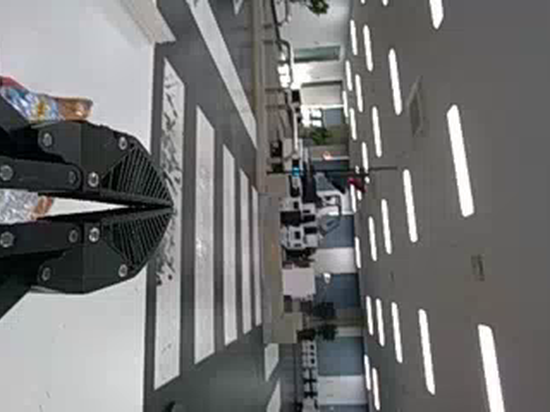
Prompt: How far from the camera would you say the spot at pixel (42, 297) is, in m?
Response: Approximately 0.39 m.

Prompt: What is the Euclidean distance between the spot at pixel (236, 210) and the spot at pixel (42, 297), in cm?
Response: About 440 cm, straight-line.

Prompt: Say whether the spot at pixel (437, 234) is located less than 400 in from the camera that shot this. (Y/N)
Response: Y.

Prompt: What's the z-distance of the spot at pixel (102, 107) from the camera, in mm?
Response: About 528 mm.

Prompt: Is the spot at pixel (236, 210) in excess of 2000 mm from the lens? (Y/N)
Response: Y.

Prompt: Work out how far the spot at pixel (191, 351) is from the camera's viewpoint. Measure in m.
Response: It's roughly 2.90 m from the lens.

